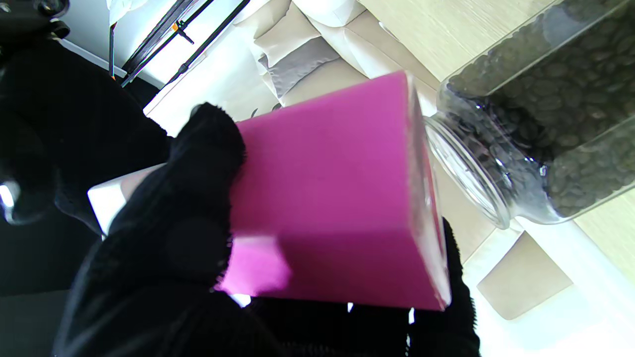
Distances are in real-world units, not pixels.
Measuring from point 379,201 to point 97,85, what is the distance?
0.212 m

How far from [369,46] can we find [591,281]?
622mm

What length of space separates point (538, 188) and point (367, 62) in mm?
599

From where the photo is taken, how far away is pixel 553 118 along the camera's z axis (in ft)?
0.438

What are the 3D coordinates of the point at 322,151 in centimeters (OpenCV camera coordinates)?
(0.4, -0.9, 8.0)

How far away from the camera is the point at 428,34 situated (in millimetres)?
464

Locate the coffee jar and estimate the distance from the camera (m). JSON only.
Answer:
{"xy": [559, 112], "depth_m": 0.133}

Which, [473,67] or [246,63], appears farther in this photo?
[246,63]

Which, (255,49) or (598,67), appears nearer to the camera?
(598,67)

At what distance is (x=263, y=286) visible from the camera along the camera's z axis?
0.095 m

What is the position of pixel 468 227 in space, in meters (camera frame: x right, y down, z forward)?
(0.279, 0.077, 0.468)

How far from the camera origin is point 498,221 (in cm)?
17.8

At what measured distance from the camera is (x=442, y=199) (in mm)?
499

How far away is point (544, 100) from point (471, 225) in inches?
15.28

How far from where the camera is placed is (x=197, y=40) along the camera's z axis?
1290 millimetres

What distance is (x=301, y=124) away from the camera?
0.089 meters

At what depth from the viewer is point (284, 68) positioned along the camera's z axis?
0.799m

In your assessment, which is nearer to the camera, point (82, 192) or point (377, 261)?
point (377, 261)
